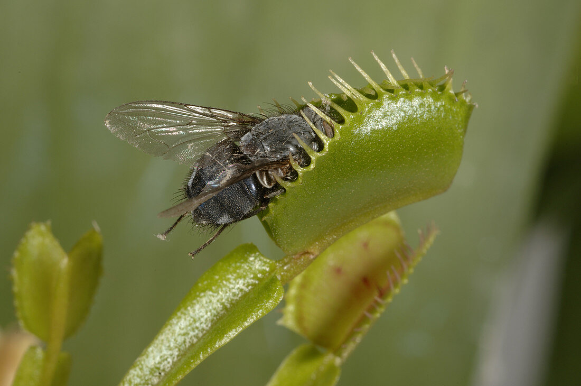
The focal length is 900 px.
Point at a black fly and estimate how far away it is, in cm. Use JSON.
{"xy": [220, 154], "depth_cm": 5.2}
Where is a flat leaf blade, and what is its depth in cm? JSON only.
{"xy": [36, 278], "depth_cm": 5.2}
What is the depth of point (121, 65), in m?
0.068
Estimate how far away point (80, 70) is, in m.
0.067
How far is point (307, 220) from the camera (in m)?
0.047
